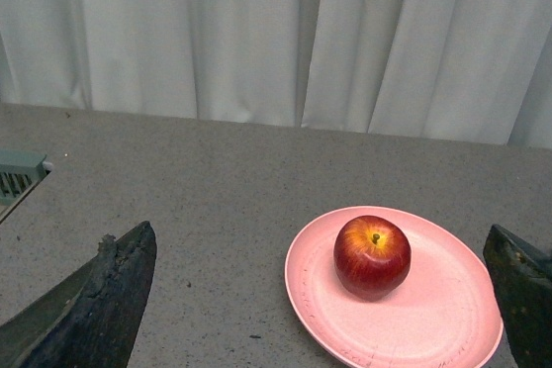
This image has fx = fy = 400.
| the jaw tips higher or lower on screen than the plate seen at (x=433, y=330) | higher |
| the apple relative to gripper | 3.2 inches to the right, then 8.0 inches down, then 8.7 inches forward |
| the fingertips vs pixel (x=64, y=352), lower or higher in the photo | higher |
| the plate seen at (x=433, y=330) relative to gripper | 5.7 inches to the right, then 10.8 inches down, then 7.1 inches forward |
